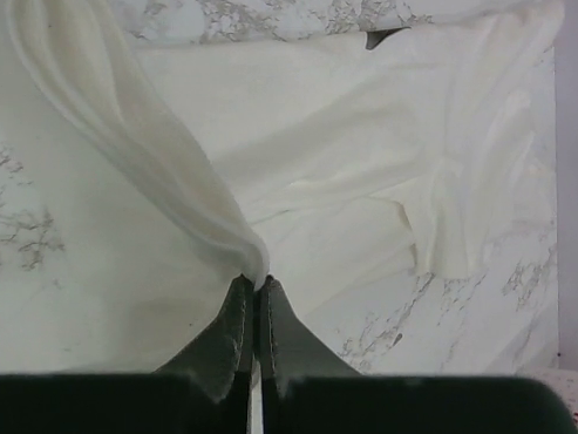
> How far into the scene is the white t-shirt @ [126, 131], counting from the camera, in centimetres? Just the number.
19.2
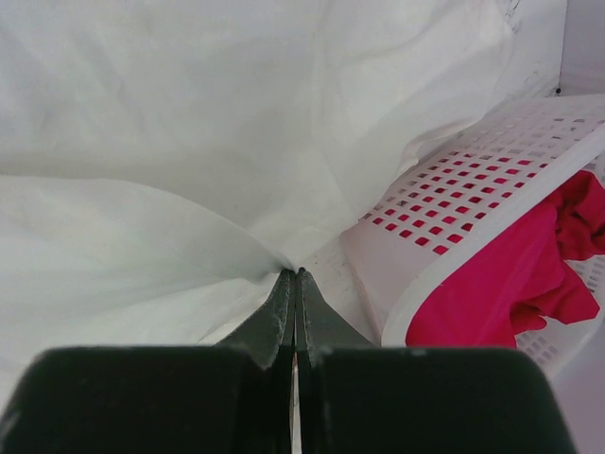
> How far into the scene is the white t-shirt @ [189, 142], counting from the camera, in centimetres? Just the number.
19.0
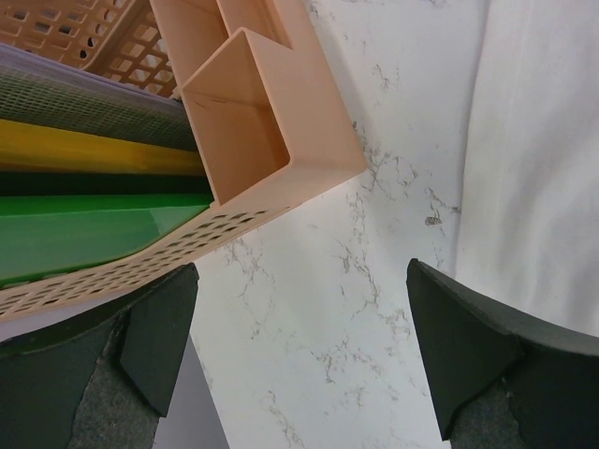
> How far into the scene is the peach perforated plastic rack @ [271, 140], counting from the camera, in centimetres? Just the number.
28.9
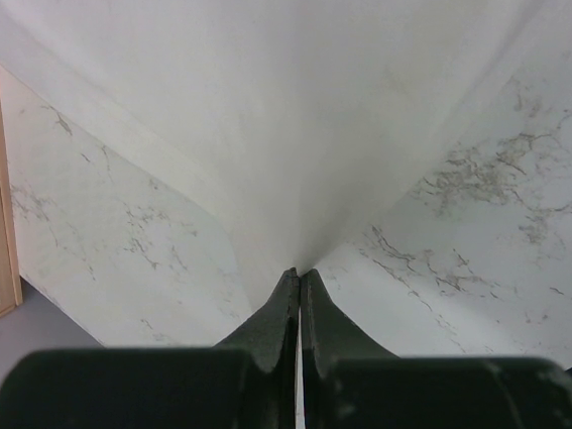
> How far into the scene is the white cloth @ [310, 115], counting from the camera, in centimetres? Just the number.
15.3
